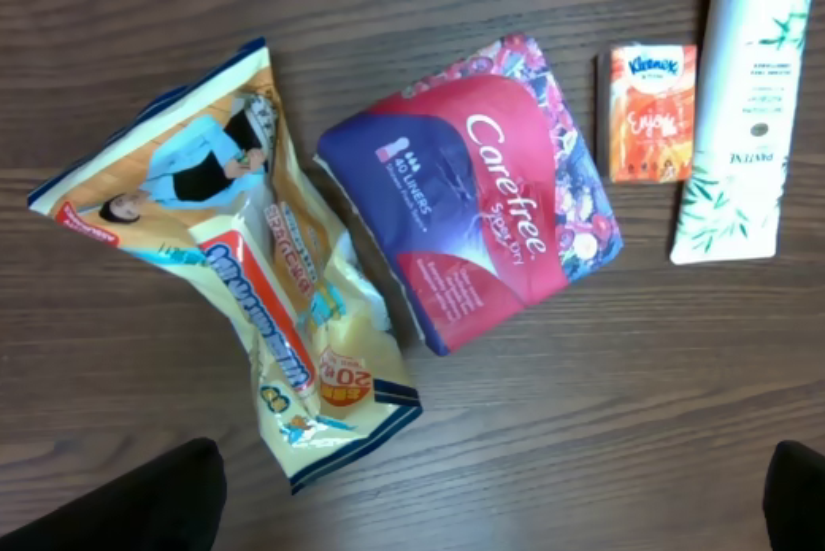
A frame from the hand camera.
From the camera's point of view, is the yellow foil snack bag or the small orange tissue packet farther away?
The small orange tissue packet is further away.
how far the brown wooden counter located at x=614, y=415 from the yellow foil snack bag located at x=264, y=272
Straight line: 25.3 cm.
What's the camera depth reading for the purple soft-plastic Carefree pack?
Roughly 25.7 cm.
